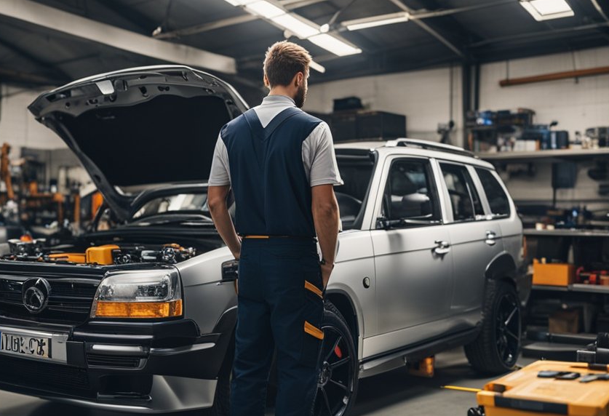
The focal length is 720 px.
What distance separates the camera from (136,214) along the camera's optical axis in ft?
15.7

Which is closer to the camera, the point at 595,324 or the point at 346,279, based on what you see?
the point at 346,279

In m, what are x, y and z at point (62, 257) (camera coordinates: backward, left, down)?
(-3.71, 1.27, 0.26)

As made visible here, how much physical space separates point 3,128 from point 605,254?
880 cm

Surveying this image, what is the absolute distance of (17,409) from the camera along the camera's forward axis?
13.7 ft

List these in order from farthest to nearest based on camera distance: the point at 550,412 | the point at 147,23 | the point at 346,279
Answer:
the point at 147,23, the point at 346,279, the point at 550,412

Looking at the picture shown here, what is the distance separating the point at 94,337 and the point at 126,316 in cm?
16

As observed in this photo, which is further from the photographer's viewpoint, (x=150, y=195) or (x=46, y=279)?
(x=150, y=195)

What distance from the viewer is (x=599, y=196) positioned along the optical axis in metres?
8.54

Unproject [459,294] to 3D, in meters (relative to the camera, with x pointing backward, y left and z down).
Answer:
(-4.78, -1.02, 0.57)

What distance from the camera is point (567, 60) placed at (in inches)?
357

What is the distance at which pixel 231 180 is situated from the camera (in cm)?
294

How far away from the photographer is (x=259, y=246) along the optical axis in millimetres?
2811

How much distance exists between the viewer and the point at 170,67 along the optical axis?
3455 mm

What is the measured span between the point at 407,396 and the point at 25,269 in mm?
2598

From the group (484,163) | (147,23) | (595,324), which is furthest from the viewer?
(147,23)

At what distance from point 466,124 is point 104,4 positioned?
15.7 feet

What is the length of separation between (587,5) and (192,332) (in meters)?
6.88

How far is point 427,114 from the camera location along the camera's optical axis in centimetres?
1009

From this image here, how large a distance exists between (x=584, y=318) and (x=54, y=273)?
240 inches

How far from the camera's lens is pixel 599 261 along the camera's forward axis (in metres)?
7.92

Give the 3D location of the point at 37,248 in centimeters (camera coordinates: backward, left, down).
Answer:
(-410, 155, 23)
